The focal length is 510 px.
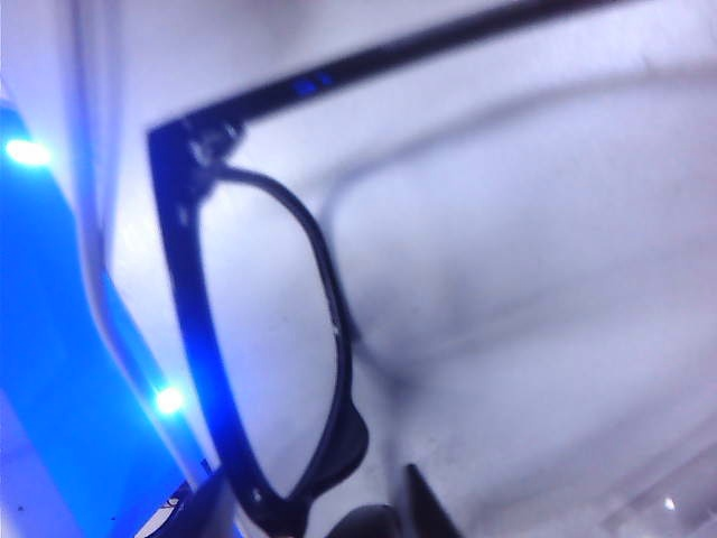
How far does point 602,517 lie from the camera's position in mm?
116

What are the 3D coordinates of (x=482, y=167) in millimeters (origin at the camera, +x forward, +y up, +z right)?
(109, 21, 25)

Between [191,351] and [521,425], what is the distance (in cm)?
8.7

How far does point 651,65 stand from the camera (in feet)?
0.318

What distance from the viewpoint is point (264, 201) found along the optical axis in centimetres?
12.4

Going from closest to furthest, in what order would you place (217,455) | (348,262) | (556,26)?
1. (556,26)
2. (348,262)
3. (217,455)

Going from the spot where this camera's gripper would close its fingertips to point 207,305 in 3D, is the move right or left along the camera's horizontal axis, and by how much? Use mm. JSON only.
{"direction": "left", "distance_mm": 33}

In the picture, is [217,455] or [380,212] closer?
[380,212]

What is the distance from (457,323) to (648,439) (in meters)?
0.047

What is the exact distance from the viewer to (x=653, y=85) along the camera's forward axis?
0.097 m

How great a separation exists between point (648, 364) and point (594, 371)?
10 millimetres

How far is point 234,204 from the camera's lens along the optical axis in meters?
0.127

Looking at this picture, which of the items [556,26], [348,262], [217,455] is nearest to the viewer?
[556,26]

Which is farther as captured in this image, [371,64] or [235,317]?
[235,317]

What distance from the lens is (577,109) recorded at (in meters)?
0.102

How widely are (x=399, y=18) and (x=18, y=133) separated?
0.357ft

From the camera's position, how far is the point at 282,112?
0.119 m

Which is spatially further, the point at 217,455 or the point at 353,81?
the point at 217,455

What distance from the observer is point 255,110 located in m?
0.121

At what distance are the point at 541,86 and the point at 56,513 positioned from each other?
214mm

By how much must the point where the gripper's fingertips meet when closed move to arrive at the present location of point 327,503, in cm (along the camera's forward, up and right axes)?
(3.9, -2.5, -0.1)

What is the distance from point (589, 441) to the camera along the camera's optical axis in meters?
0.114

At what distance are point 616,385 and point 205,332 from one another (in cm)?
10.0

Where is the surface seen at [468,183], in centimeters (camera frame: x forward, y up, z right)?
(11.0, 1.8, 2.3)

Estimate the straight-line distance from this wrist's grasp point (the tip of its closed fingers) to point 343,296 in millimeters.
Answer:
41

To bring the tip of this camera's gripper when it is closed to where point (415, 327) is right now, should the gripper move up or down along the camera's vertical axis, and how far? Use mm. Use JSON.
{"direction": "up", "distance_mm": 23}

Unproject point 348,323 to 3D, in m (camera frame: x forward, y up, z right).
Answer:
(0.125, -0.014, -0.004)
